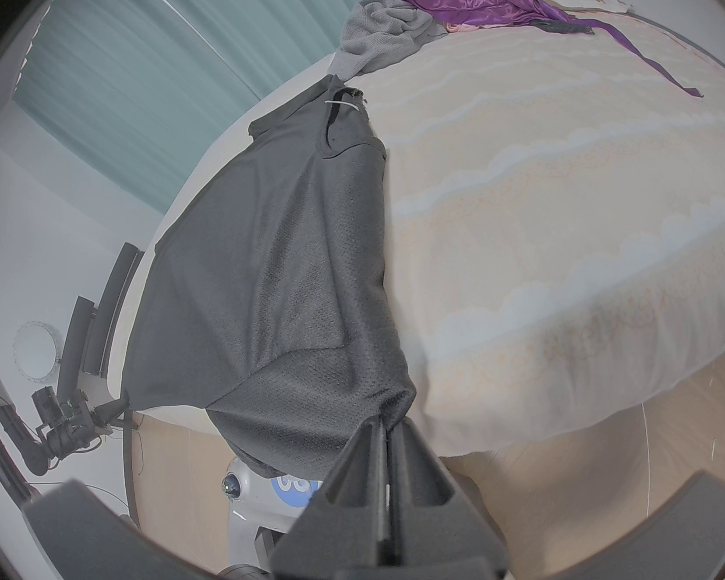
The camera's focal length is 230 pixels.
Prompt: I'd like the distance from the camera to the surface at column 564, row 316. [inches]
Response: 2.5

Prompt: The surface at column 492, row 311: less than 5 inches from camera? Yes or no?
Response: yes

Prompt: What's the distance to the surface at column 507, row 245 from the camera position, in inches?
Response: 3.4

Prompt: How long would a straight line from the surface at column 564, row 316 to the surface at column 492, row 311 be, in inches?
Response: 1.1

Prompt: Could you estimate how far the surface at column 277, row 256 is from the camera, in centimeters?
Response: 15.6

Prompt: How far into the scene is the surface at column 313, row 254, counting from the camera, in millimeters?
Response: 136

